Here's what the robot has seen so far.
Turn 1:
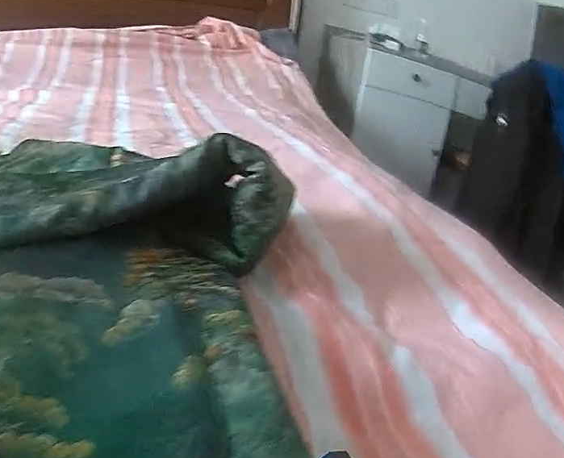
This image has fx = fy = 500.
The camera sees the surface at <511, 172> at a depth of 159 cm.
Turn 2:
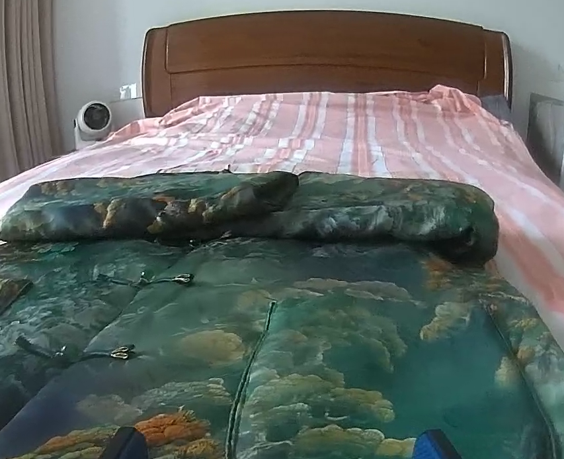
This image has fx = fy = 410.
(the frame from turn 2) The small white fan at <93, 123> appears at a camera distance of 210 cm.
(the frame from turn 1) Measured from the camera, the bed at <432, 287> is 47 cm away.
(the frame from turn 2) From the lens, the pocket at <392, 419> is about 15 cm away.
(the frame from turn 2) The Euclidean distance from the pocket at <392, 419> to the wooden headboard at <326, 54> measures 190 cm.
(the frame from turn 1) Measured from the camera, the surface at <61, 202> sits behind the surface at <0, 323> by 12 cm.
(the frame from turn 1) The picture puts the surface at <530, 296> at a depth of 50 cm.
